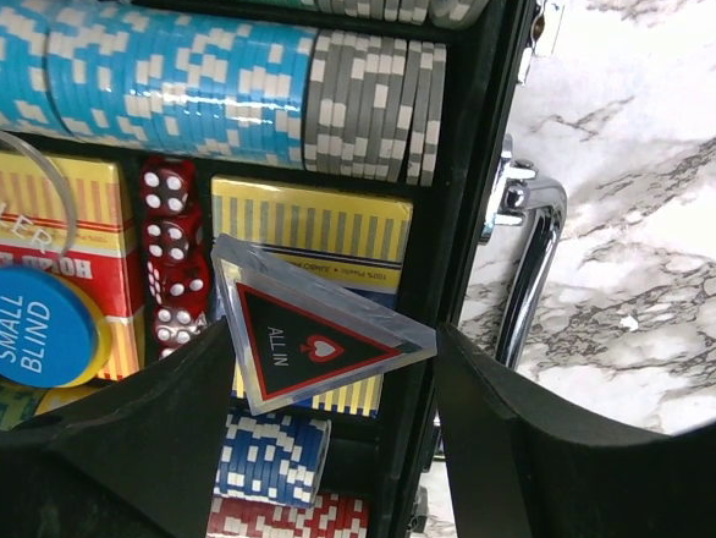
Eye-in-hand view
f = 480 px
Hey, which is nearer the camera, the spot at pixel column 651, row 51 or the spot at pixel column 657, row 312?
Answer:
spot at pixel column 651, row 51
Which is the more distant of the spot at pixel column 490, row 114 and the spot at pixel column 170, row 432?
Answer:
spot at pixel column 490, row 114
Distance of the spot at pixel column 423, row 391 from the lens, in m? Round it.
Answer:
0.17
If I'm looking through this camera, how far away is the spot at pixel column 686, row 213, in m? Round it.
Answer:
0.18
